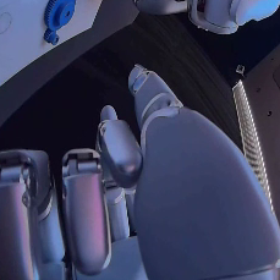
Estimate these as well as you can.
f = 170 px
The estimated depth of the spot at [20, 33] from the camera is 0.18 m.
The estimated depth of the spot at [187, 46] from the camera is 1.95 m.
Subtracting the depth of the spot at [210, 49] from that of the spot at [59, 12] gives -2.37 m.
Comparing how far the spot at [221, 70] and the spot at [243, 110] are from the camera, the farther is the spot at [221, 70].
